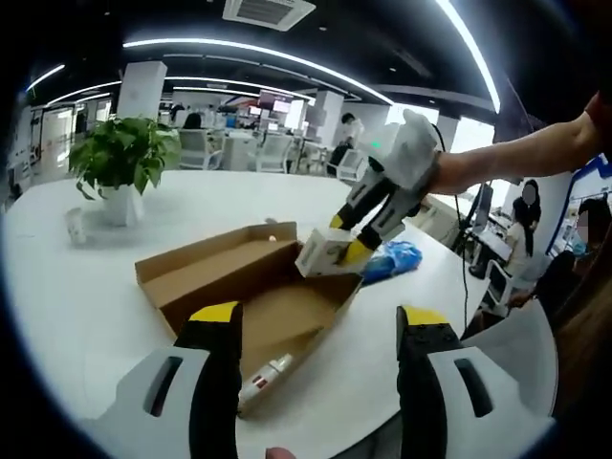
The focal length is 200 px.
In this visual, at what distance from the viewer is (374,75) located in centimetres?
410.3

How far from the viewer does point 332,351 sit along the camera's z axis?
28.1 cm

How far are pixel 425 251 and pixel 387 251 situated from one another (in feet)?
0.970

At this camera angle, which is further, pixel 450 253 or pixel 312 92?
pixel 312 92

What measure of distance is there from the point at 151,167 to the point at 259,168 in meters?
2.300

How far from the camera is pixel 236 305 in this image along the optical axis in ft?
0.344

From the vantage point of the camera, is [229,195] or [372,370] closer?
[372,370]

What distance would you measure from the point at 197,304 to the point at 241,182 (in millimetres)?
764

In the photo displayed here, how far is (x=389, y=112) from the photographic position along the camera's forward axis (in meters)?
5.368

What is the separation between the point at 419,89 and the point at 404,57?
1.092 m

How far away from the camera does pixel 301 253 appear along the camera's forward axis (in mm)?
255

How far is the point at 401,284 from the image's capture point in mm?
482

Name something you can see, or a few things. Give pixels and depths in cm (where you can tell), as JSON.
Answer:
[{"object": "white round table", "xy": [76, 296]}, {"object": "potted green plant", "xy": [120, 163]}, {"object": "open cardboard shoe box", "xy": [239, 287], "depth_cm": 30.3}, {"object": "blue bag", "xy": [394, 256], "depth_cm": 50.5}, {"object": "small paper cup", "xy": [75, 225]}, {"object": "white printed carton", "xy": [323, 254], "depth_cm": 24.0}]

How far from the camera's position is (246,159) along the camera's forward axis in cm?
282.7

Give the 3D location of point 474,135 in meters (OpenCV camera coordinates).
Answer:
(4.001, -2.161, 3.541)

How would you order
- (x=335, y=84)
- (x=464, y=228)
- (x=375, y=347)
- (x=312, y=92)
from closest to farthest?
(x=375, y=347) → (x=464, y=228) → (x=335, y=84) → (x=312, y=92)

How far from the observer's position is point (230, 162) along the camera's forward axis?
112.38 inches

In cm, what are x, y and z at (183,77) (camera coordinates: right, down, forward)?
(-399.8, -437.0, 399.5)
